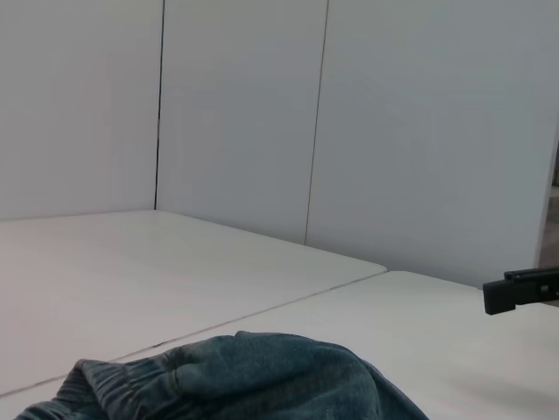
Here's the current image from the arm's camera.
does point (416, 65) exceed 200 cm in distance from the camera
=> no
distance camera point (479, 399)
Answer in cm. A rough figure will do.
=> roughly 43 cm
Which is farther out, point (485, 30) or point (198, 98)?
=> point (198, 98)
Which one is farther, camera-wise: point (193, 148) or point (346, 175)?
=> point (193, 148)
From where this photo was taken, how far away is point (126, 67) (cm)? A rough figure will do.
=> roughly 107 cm
